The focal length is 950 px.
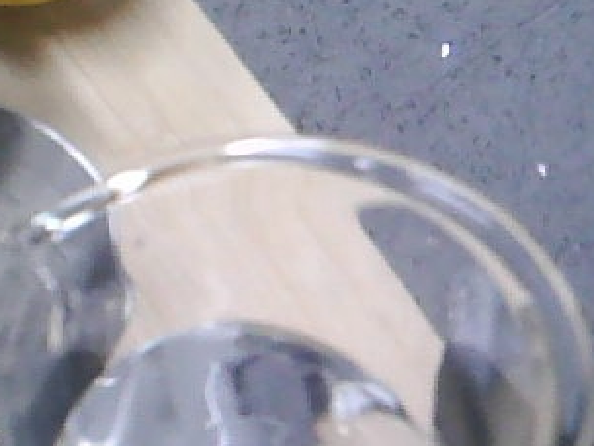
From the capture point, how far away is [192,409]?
0.340 feet

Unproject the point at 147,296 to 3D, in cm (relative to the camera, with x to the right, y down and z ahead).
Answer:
(-1.5, 0.7, 9.4)

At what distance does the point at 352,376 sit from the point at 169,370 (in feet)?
0.064

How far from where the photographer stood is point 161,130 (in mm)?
280

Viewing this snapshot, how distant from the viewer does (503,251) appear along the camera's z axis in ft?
0.274

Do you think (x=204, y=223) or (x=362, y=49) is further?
(x=362, y=49)

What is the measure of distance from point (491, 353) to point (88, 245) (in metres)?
0.037

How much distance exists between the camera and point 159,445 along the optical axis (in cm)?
10.4

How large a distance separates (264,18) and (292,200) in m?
0.257

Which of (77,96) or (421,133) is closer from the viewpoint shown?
(77,96)

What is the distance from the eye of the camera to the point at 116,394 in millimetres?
107

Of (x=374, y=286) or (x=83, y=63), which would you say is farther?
(x=83, y=63)

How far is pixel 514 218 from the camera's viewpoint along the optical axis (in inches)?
13.70

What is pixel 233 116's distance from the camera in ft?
0.960

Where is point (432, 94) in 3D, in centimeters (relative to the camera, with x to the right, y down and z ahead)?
(5.1, -4.8, 35.6)

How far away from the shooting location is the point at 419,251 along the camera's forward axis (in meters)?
0.089
